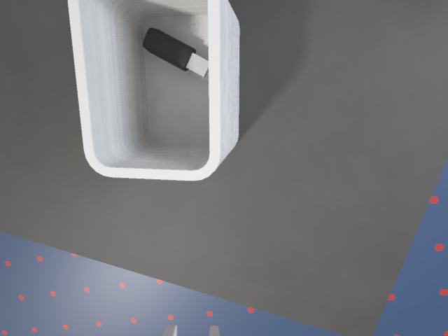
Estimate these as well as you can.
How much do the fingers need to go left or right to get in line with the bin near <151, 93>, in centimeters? 5.4 cm left
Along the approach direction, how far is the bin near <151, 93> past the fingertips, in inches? Approx. 7.0 in
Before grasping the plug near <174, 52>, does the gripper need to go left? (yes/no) Yes
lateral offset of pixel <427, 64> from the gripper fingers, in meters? 0.159 m right
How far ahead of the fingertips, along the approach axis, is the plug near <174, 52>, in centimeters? Approx. 15.7 cm
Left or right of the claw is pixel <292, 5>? Right
